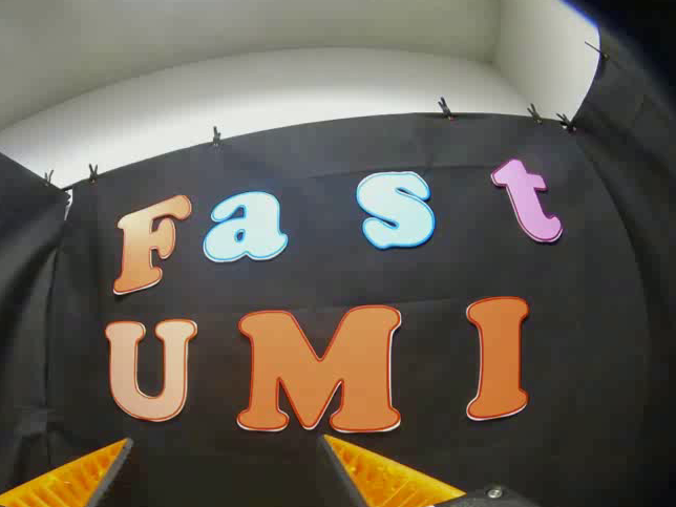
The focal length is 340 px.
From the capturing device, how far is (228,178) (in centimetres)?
98.1

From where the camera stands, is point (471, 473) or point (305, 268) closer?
point (471, 473)

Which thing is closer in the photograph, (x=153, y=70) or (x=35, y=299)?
(x=35, y=299)

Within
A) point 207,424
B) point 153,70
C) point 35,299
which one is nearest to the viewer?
point 207,424

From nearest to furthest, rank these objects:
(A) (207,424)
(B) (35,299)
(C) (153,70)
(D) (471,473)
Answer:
1. (D) (471,473)
2. (A) (207,424)
3. (B) (35,299)
4. (C) (153,70)

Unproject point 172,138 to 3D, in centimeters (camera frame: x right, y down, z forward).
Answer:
(-67.1, -61.1, 131.5)

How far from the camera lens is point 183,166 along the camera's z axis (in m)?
1.047

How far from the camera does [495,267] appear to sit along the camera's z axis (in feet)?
2.482

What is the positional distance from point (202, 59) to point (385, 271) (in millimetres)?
1872

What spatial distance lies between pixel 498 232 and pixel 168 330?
2.900ft

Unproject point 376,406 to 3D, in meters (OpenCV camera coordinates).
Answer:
(0.099, 0.350, 0.646)

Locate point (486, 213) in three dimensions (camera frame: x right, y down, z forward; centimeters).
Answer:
(38.7, -12.5, 82.1)

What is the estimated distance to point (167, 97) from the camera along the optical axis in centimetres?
149.9

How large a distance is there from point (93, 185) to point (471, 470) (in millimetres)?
1622

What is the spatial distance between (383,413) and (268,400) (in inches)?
10.02

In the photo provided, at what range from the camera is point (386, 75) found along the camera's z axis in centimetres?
147.3

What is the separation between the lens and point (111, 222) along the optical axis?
0.990 m

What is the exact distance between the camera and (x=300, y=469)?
0.591 meters

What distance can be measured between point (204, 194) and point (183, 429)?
30.00 inches

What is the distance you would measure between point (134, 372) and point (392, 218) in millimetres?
804

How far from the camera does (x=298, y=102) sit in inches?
54.14

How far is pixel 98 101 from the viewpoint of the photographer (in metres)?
1.611
